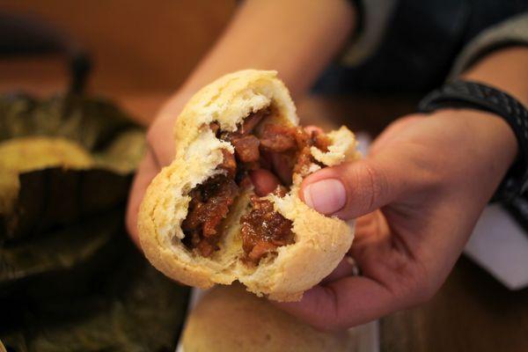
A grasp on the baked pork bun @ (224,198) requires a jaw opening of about 0.08 m.
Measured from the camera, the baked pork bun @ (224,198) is 0.29 m away.
